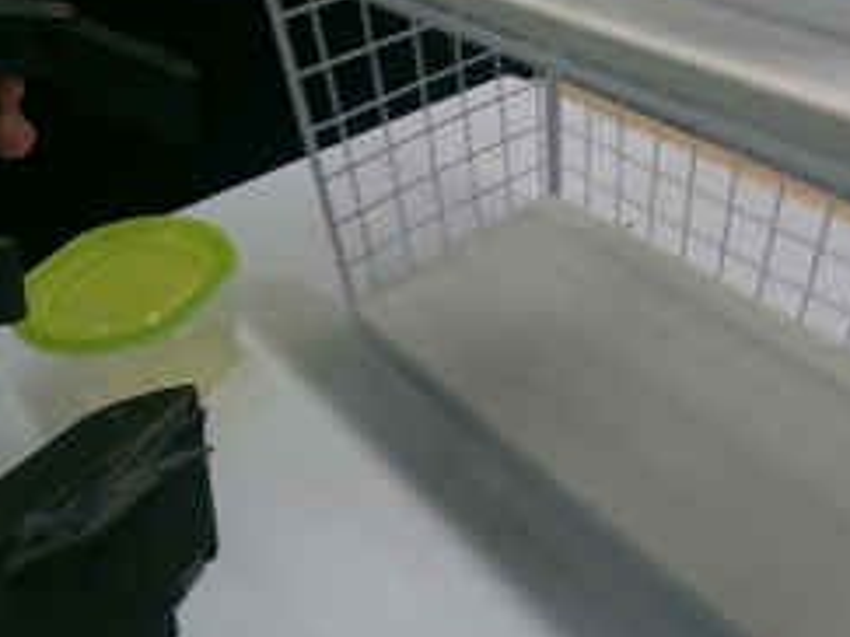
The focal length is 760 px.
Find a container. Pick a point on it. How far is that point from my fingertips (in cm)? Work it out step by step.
Where the fingertips would meet: pixel (573, 411), depth ≈ 11.2 cm
Container: pixel (131, 323), depth ≈ 35.3 cm
Forward = object depth − fingertip depth = 35.3 − 11.2 = 24.1 cm
Right of the fingertips ≈ -18.6 cm
Down from the fingertips ≈ -2.6 cm
Distance = √(forward² + right² + down²) = √(24.1² + (-18.6)² + (-2.6)²) = 30.6 cm
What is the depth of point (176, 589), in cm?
7.8
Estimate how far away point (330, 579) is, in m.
0.311
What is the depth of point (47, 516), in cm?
6.2
